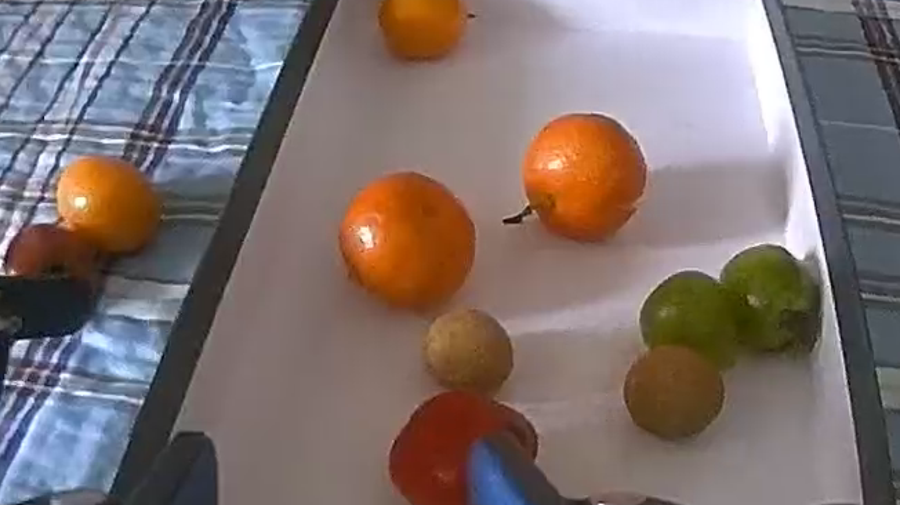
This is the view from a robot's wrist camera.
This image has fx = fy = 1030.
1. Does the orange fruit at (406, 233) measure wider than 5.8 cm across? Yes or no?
No
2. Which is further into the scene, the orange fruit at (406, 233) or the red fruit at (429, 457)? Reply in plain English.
For the orange fruit at (406, 233) versus the red fruit at (429, 457), the deeper object is the orange fruit.
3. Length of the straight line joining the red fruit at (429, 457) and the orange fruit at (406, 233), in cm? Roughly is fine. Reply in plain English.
The orange fruit at (406, 233) lies at a distance from the red fruit at (429, 457) of about 7 cm.
